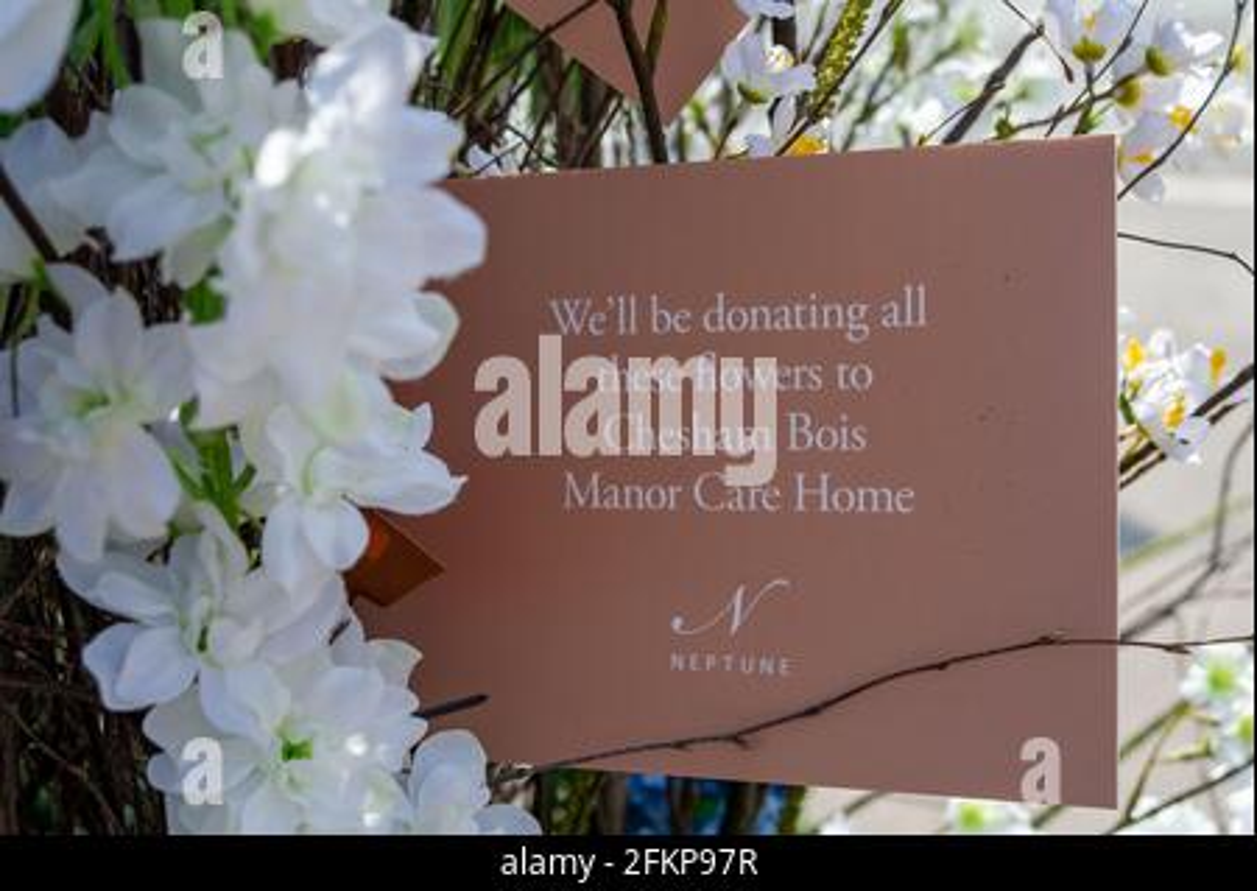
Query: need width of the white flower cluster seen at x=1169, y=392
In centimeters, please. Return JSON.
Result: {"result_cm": 4.8}
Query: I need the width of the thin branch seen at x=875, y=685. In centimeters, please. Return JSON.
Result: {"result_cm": 0.4}
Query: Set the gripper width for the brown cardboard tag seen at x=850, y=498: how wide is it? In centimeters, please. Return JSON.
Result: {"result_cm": 25.2}
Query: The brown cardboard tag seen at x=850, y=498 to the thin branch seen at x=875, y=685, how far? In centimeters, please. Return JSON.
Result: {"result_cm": 6.2}
